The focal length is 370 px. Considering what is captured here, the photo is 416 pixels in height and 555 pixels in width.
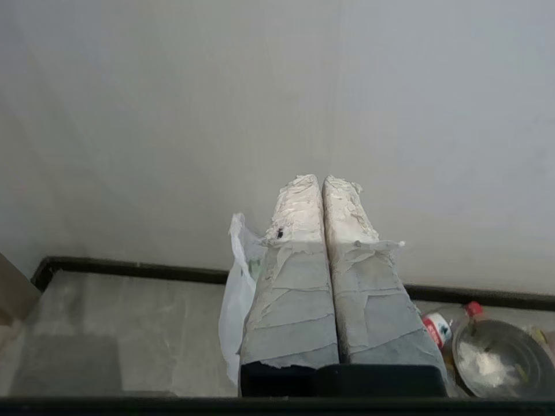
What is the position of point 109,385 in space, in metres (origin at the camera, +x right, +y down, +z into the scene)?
(-0.327, 0.347, 0.726)

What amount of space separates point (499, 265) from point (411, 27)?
0.520 metres

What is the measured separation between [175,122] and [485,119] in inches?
16.88

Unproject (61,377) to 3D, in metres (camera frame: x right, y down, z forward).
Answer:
(-0.429, 0.337, 0.742)

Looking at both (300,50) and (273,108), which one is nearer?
(300,50)

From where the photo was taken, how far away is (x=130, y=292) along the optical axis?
34.07 inches

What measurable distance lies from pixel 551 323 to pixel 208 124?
81.2 centimetres

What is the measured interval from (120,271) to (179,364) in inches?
11.08

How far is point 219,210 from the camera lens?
688 millimetres

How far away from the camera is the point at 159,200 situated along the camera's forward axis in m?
0.690

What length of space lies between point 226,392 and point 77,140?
0.519 meters

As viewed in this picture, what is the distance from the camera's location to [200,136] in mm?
563

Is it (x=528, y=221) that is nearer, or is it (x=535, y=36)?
(x=535, y=36)

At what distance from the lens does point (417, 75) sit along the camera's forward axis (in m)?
0.446

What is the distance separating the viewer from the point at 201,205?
27.00 inches

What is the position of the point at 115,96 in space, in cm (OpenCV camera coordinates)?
(-22.8, -15.7, 52.7)

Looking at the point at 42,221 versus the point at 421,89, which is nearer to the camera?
the point at 421,89

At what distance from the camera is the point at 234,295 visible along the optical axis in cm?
56.2

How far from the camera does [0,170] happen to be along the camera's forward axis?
2.237 feet

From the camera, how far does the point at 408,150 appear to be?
0.530 m

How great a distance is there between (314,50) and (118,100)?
0.948 feet

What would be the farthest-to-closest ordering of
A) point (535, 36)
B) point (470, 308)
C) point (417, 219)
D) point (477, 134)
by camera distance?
point (470, 308), point (417, 219), point (477, 134), point (535, 36)

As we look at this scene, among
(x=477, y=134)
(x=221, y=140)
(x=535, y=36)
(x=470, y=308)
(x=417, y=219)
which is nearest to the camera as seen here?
(x=535, y=36)
